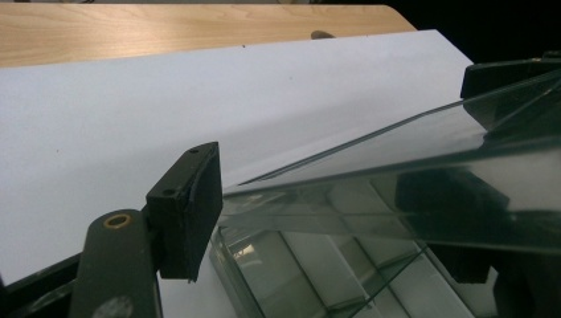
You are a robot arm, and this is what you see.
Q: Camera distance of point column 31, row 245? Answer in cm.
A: 13.8
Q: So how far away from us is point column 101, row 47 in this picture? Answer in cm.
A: 24.9
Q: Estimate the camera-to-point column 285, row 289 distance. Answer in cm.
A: 16.7
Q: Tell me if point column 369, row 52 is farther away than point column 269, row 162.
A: yes
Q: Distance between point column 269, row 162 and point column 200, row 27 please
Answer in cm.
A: 19.3
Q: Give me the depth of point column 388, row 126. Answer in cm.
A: 29.2
